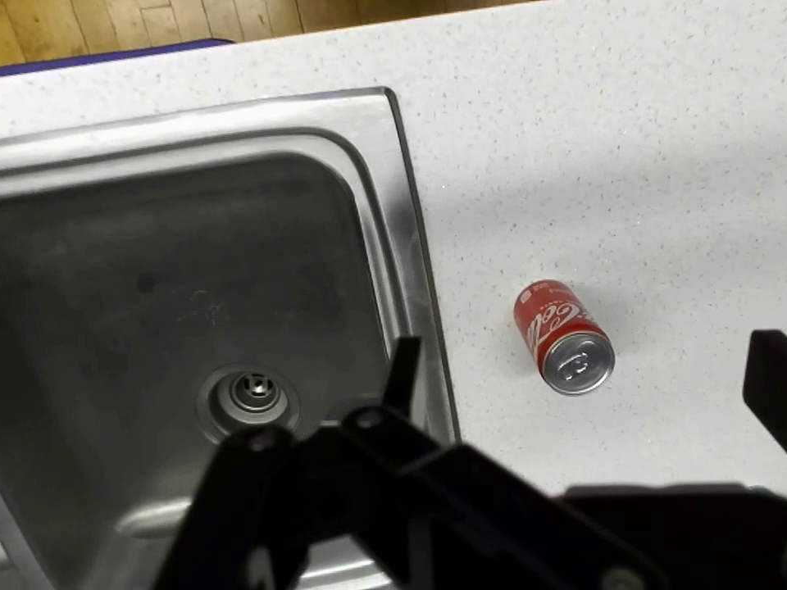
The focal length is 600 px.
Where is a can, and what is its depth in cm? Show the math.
Location: (567, 341)
Edge pixels: (533, 358), (590, 315)
Apparent size = √((590 − 533)² + (358 − 315)²) = 71 px
Real size ≈ 5.3 cm
Distance = focal length × real size / apparent size = 600 × 5.3 / 71 = 44.8 cm
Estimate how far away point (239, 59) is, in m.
0.425
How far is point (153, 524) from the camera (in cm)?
69.8
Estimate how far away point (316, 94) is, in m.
0.440
